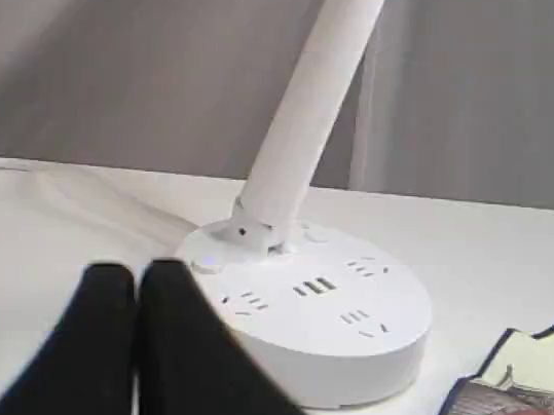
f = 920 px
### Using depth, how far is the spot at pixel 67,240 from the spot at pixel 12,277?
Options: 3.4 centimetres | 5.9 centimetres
5.9 centimetres

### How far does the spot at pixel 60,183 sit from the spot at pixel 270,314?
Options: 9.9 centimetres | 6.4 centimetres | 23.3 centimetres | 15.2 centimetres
23.3 centimetres

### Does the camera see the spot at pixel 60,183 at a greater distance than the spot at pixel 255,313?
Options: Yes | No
Yes

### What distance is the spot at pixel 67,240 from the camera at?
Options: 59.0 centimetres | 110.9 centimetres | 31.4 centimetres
59.0 centimetres

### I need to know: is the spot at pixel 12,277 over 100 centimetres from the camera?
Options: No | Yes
No

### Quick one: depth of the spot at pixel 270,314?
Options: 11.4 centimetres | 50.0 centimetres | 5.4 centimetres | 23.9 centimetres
50.0 centimetres

